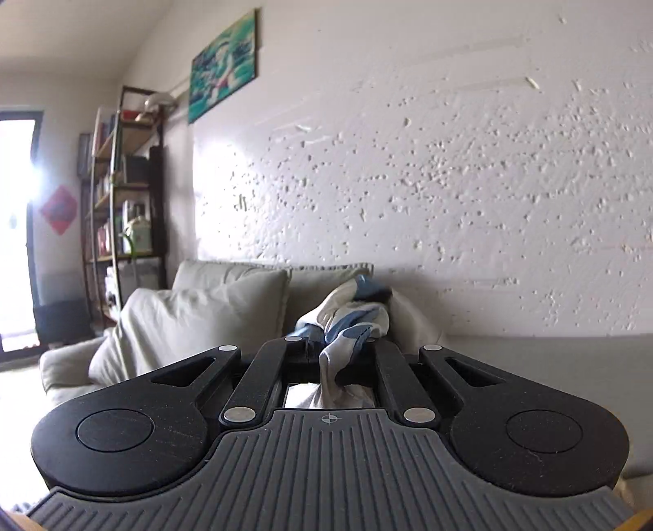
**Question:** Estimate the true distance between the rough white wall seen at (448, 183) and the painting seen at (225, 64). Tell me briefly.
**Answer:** Looks like 1.159 metres.

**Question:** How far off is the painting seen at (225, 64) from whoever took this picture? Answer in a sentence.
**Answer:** I'd say 1.102 metres.

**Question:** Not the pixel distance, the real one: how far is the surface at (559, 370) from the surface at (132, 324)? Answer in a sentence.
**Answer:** The distance is about 1.252 metres.

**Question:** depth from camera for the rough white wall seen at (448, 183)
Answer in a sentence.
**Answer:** The rough white wall seen at (448, 183) sits about 0.627 metres away.

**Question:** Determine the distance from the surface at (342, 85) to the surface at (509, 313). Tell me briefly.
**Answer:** Just about 0.747 metres.

